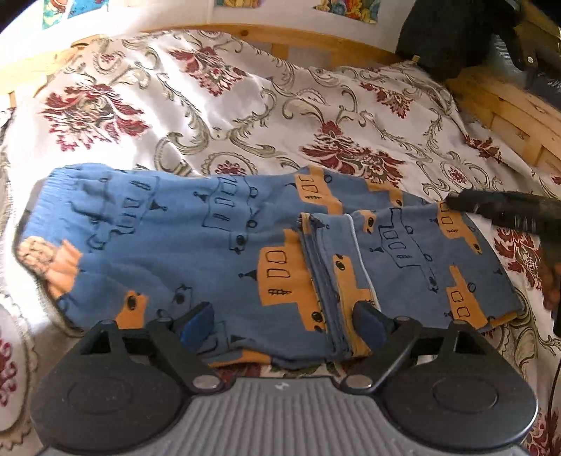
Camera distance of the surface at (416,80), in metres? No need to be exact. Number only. 0.53
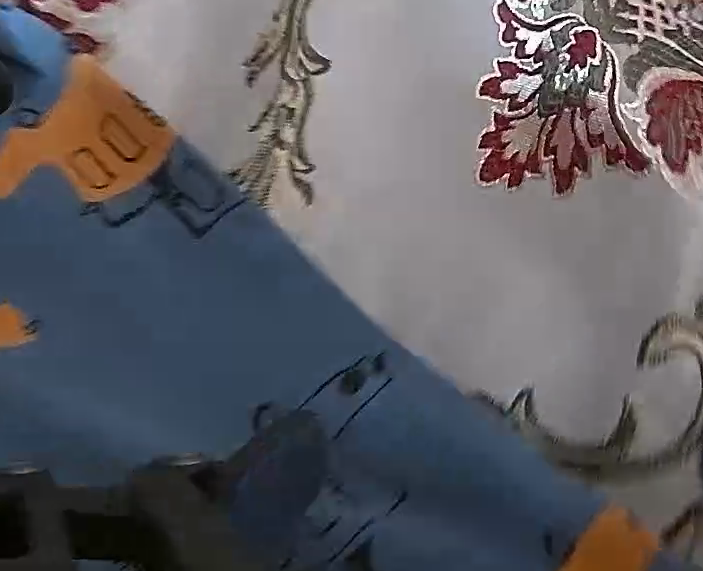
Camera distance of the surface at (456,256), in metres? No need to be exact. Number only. 0.22
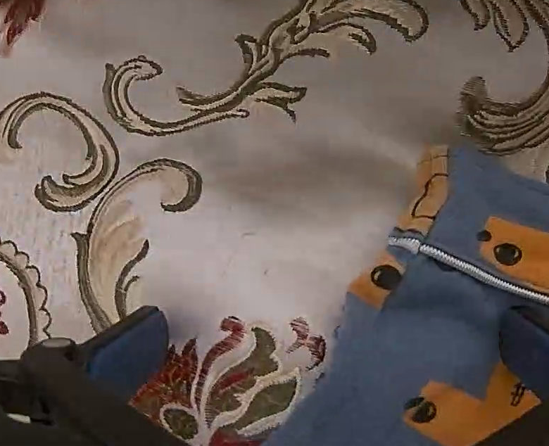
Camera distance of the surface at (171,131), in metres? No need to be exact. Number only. 0.19
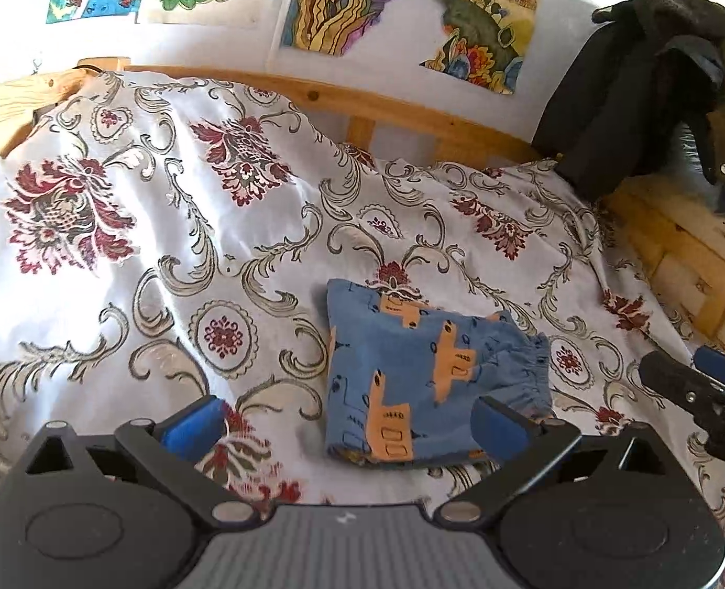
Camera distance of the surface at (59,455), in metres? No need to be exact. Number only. 0.07
